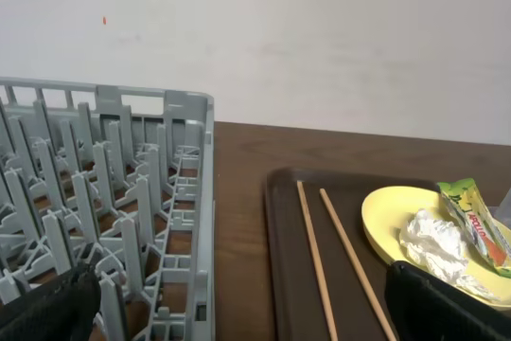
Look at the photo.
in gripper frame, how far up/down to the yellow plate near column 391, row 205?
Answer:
147 mm down
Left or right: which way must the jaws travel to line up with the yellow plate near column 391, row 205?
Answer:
right
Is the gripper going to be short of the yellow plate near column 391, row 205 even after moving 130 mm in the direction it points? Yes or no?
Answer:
yes
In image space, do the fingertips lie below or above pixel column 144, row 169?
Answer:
below
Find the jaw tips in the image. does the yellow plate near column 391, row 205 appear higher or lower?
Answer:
higher
